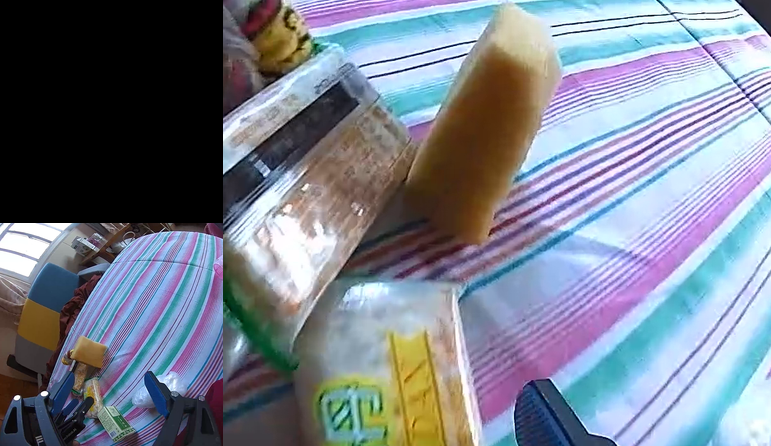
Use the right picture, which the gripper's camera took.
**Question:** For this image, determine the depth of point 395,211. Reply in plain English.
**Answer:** Around 17.5 cm.

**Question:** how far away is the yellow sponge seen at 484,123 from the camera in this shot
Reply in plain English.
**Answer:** 14.6 cm, roughly.

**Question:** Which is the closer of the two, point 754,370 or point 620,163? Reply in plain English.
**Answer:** Looks like point 754,370.

